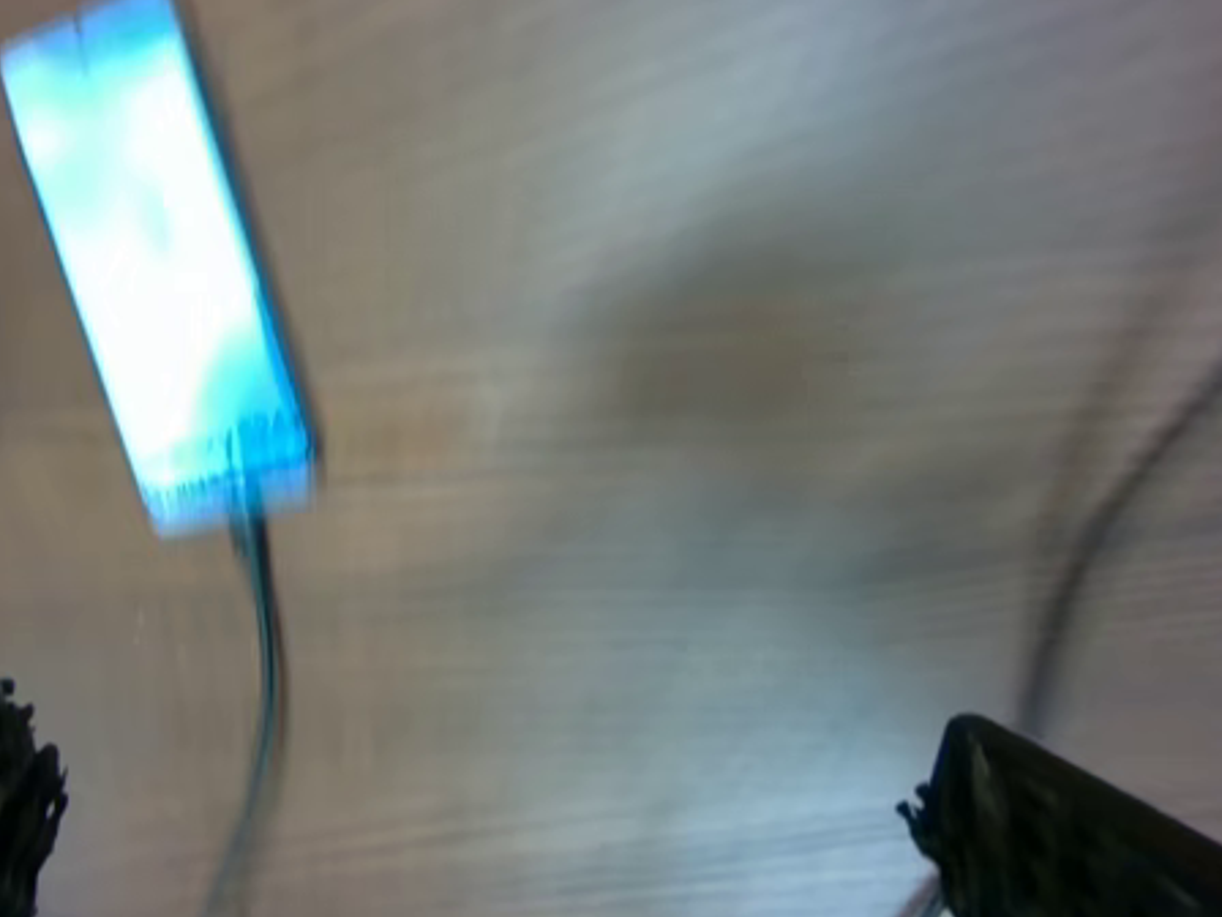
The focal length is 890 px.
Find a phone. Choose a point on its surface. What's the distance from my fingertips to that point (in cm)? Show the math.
Where the fingertips would meet: at (502, 757), depth ≈ 9.5 cm
Phone: at (121, 148), depth ≈ 30.5 cm
Ahead = object depth − fingertip depth = 30.5 − 9.5 = 21.0 cm
Right of the fingertips ≈ -13.3 cm
Down from the fingertips ≈ -13.3 cm
Distance = √(ahead² + right² + down²) = √(21.0² + (-13.3)² + (-13.3)²) = 28.2 cm
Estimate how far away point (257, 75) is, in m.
0.297
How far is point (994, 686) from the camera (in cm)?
27.2
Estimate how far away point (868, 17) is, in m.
0.247
